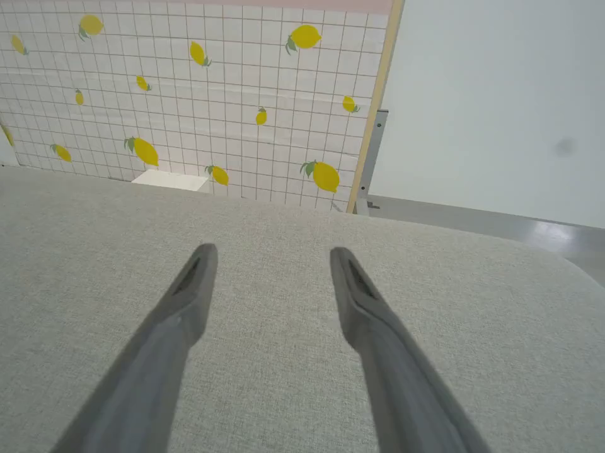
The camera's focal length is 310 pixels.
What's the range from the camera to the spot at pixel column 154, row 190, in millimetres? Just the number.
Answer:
442
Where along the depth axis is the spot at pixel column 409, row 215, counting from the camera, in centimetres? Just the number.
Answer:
116.0
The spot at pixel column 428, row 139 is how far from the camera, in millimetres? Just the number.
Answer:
1025
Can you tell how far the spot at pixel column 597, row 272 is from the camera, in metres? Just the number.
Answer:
1.056
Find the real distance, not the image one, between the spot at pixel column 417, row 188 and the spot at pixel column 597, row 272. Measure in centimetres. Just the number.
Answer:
60.0
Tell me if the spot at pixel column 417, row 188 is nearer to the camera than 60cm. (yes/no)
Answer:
No
